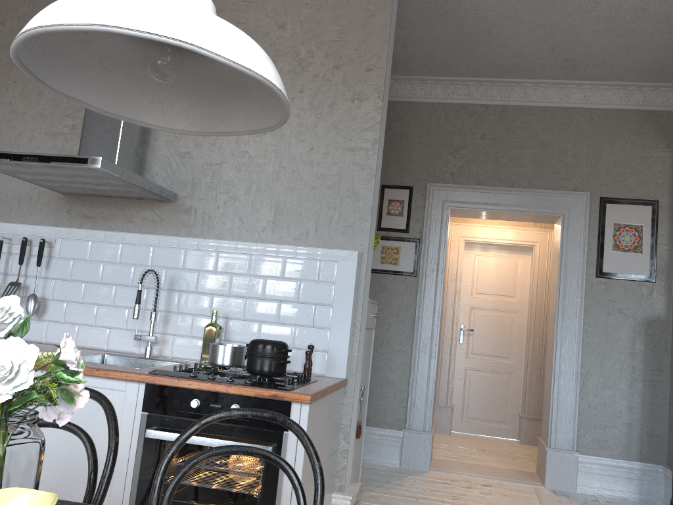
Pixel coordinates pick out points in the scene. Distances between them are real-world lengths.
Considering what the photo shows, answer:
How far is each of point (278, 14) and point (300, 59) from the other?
1.03ft

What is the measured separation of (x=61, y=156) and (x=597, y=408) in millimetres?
4156

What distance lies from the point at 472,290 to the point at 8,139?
194 inches

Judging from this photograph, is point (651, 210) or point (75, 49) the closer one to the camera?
point (75, 49)

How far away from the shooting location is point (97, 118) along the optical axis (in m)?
3.17

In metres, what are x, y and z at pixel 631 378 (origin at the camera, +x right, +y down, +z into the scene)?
(2.14, 1.00, 4.63)

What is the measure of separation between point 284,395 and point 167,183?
1.63 m

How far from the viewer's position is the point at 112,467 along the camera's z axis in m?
1.37

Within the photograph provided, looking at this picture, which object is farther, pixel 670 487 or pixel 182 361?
pixel 670 487

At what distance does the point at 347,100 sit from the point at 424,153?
79.6 inches

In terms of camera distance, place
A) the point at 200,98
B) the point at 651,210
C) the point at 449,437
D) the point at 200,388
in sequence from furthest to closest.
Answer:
the point at 449,437 > the point at 651,210 > the point at 200,388 > the point at 200,98

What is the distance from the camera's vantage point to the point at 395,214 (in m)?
5.09

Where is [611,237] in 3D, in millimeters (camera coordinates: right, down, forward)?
(2054, -122, 4783)

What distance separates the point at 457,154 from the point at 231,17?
7.81ft

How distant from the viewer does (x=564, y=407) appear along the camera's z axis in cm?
466

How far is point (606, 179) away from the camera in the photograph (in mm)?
4858

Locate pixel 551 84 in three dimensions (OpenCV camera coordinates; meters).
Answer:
(1.60, -1.42, 4.91)

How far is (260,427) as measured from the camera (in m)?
2.29

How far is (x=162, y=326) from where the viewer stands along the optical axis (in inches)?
125

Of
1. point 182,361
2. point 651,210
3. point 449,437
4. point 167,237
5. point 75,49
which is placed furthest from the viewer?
point 449,437

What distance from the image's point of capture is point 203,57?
0.93 meters

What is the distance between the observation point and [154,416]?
2.36m

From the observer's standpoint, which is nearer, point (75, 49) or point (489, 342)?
point (75, 49)
